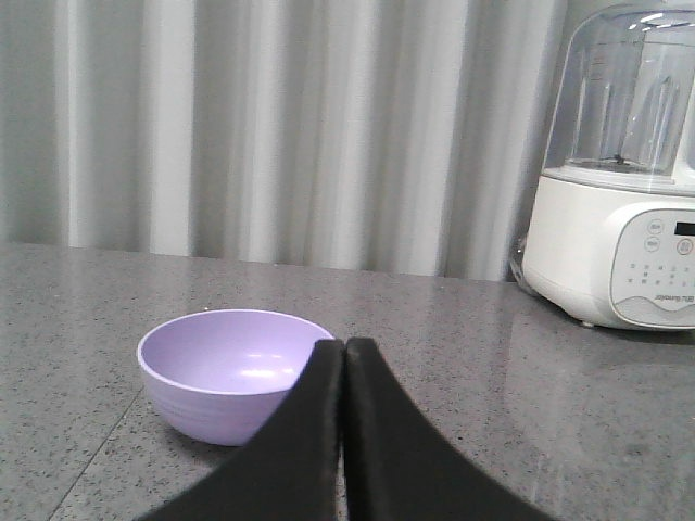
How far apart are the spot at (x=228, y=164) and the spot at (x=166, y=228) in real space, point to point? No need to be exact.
approximately 0.13 metres
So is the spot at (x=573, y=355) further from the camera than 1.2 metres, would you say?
no
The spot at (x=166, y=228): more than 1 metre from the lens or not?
no
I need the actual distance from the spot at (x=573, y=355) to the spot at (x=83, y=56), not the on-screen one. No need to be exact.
approximately 0.71 metres
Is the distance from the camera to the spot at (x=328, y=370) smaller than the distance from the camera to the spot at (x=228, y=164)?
yes
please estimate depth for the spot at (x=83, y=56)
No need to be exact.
approximately 0.73 metres
